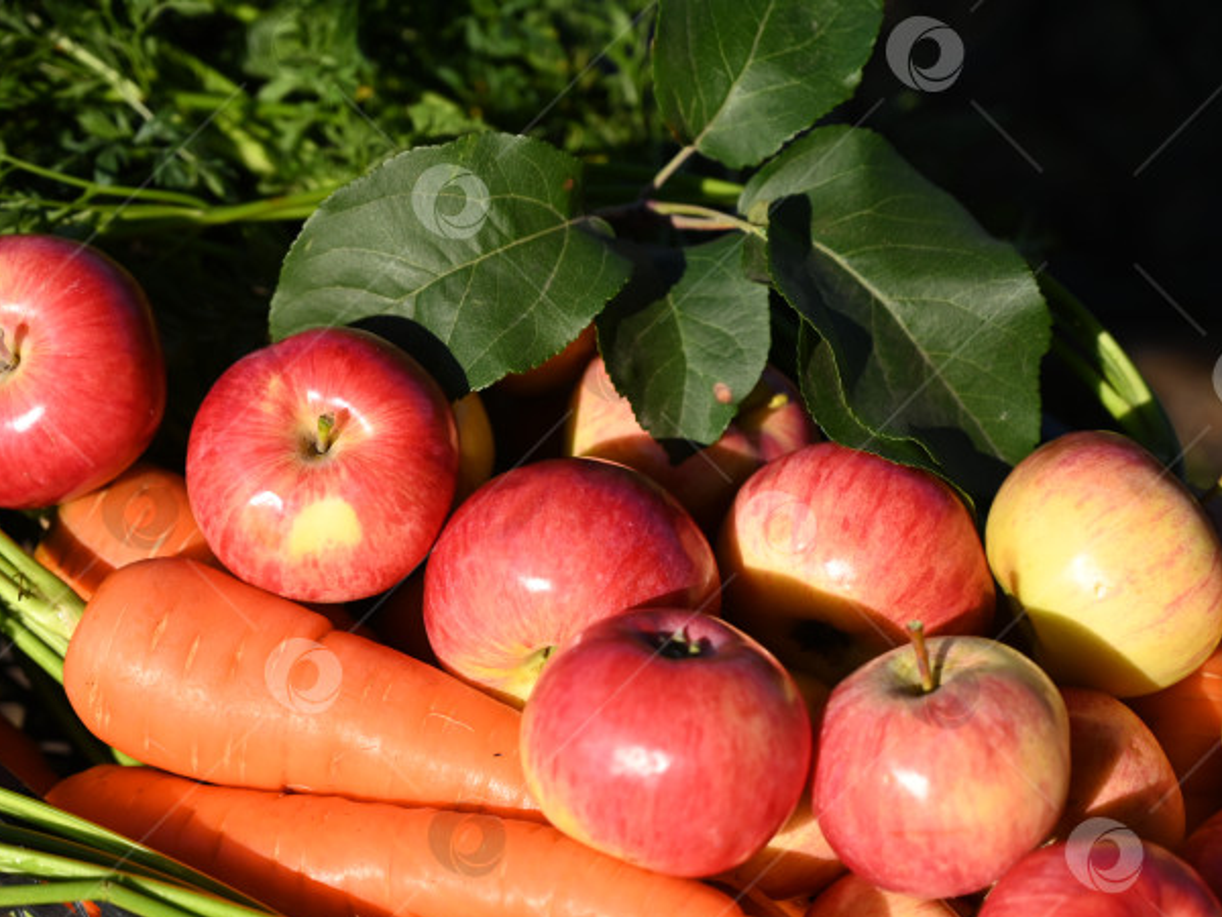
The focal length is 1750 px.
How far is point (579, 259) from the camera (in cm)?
43.8
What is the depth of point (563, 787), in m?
0.369
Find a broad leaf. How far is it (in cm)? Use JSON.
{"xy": [903, 306], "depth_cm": 43.1}
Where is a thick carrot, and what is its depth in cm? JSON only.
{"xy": [457, 883], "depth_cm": 40.6}
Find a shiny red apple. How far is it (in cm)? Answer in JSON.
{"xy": [667, 740], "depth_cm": 35.4}
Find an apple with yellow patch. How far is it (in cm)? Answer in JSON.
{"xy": [322, 465], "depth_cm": 40.8}
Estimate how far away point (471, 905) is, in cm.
40.5
